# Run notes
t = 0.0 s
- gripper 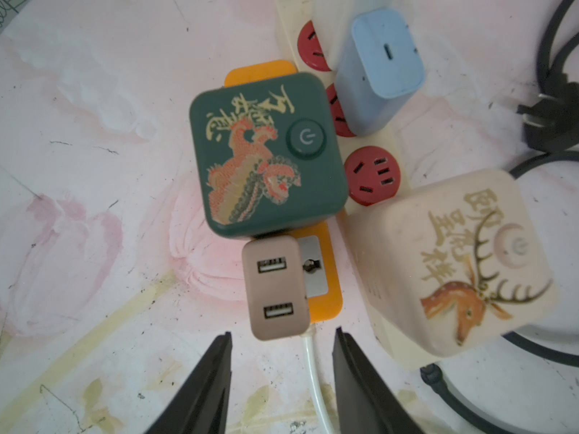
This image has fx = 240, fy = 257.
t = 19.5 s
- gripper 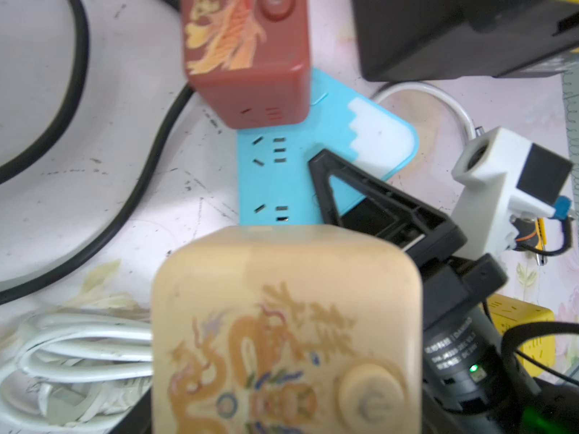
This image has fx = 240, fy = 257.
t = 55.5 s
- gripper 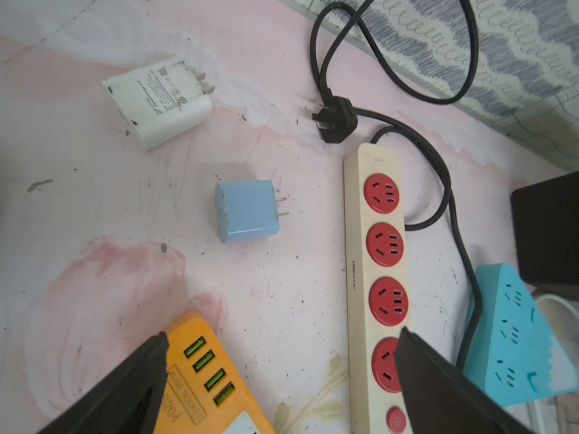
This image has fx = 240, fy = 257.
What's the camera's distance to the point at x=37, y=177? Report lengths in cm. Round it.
15 centimeters
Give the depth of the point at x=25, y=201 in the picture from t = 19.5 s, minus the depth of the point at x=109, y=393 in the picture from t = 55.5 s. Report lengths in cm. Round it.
8 centimeters
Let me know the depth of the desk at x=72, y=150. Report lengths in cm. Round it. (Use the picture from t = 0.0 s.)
18 centimeters
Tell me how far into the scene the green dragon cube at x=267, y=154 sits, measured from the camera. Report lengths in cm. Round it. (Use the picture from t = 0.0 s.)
9 centimeters
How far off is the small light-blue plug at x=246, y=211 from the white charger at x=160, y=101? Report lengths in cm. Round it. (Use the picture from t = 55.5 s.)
9 centimeters
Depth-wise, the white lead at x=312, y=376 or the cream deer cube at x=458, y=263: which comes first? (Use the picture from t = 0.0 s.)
the cream deer cube
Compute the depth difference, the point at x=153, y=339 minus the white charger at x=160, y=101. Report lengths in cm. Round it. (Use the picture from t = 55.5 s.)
-7 centimeters
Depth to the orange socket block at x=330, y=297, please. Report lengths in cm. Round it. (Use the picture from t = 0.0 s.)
15 centimeters
